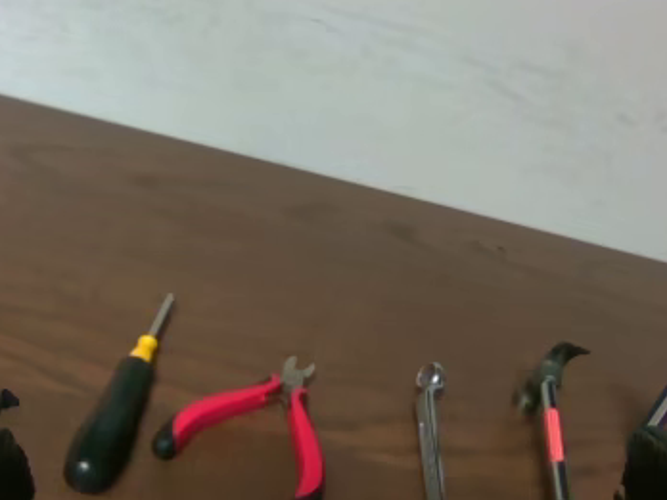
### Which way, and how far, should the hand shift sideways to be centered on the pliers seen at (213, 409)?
5.5 centimetres left, roughly.

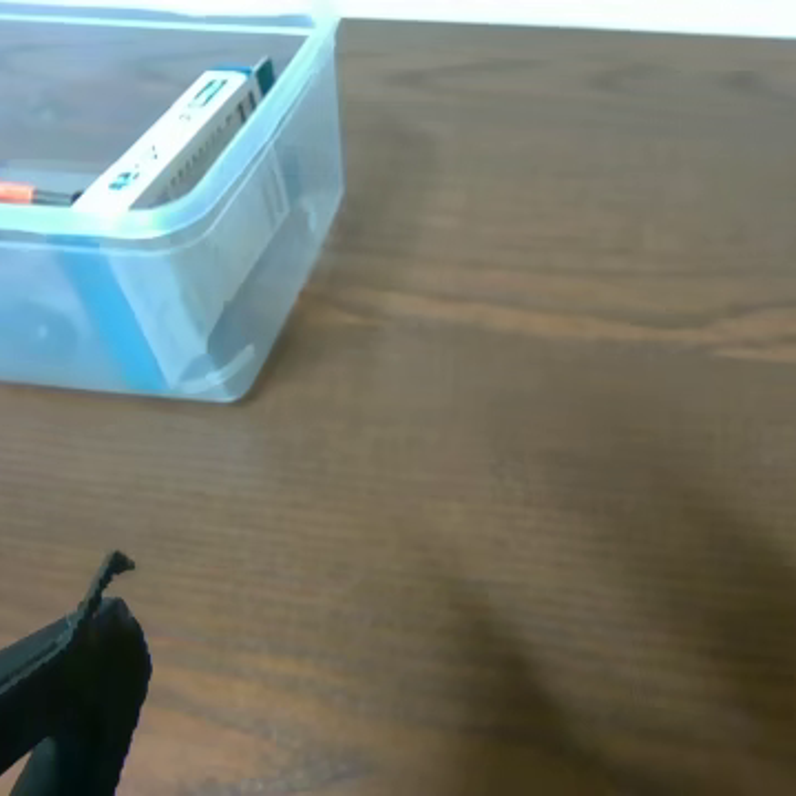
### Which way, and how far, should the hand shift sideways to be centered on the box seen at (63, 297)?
15.0 centimetres left, roughly.

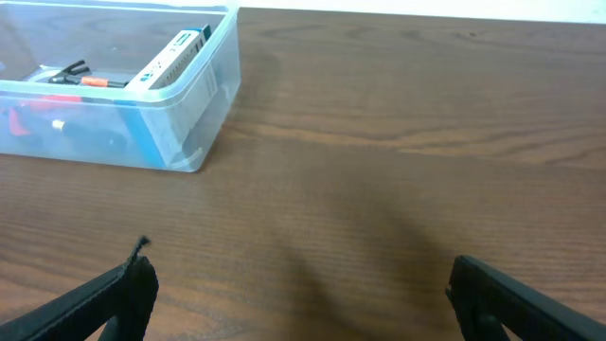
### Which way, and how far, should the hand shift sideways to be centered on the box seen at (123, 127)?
14.7 centimetres left, roughly.

